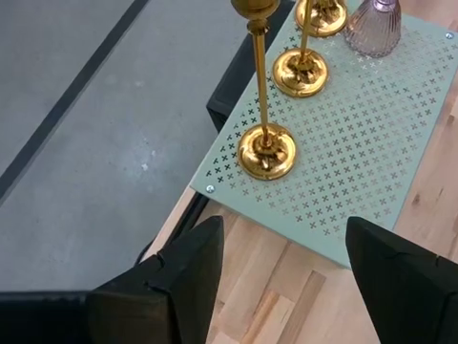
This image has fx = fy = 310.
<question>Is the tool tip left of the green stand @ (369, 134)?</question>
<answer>Yes</answer>
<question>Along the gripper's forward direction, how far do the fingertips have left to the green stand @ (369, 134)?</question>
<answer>249 millimetres</answer>
